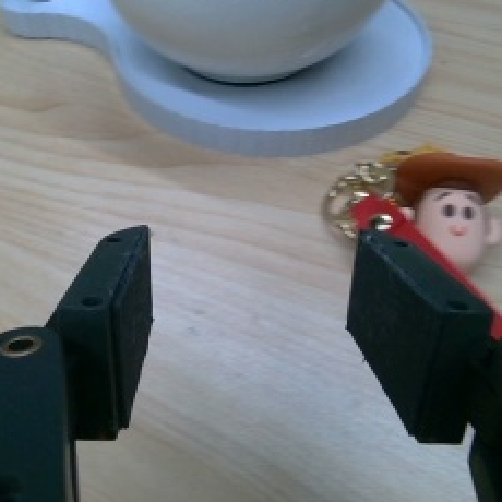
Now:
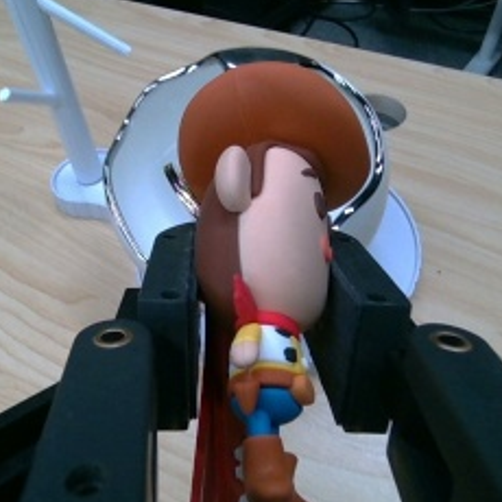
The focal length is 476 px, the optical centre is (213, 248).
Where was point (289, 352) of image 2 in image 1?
moved
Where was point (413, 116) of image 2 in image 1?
out of view
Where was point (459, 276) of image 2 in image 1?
[465, 64]
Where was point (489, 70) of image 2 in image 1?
hidden
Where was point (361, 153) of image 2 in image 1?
moved
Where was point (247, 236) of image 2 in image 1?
moved
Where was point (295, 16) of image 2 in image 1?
out of view
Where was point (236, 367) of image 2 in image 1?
moved
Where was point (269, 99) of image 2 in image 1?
out of view
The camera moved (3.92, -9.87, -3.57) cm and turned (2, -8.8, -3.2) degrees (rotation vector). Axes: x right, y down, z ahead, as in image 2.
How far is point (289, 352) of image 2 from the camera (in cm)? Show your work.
Match in image 1: it moved, so can't triangulate
Depth: about 7.4 cm
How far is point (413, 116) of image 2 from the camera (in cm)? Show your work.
Match in image 1: out of view, so can't triangulate
Depth: about 36.6 cm
